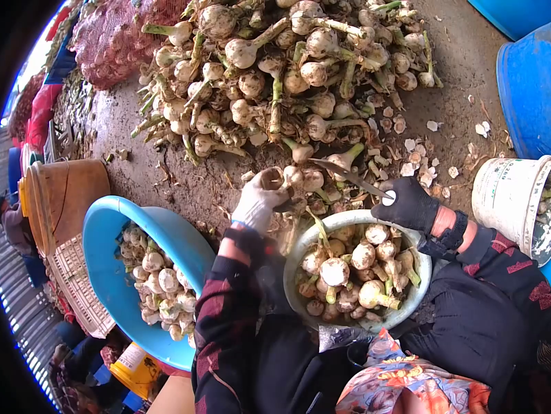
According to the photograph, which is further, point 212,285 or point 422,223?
point 212,285

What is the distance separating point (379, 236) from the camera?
37.8 centimetres

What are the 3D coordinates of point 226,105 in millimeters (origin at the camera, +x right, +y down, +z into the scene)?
(-110, -212, 402)

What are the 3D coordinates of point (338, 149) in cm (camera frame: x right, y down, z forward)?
(14.0, -12.9, 44.7)

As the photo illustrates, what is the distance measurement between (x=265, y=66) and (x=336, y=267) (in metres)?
0.369

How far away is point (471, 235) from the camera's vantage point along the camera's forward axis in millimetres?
197

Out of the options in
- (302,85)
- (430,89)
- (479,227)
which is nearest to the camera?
(479,227)

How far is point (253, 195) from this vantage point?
1.208 feet

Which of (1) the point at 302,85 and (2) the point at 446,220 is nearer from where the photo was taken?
(2) the point at 446,220

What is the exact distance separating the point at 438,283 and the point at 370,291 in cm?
14.3

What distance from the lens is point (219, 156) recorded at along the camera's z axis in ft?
1.649

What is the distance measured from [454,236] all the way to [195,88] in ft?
1.634

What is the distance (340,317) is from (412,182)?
36.2 cm

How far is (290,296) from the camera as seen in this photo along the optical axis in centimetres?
43.2

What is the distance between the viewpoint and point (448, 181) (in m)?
0.398

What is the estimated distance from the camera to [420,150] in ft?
1.304

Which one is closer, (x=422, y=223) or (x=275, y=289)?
(x=422, y=223)

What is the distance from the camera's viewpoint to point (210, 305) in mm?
290

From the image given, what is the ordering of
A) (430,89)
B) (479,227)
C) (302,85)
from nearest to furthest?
(479,227) → (302,85) → (430,89)

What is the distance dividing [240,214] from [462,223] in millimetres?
352

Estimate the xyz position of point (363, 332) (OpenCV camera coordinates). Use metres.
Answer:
(0.193, 0.295, 0.394)

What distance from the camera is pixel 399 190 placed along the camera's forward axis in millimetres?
259

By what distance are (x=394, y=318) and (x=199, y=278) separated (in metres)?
0.456
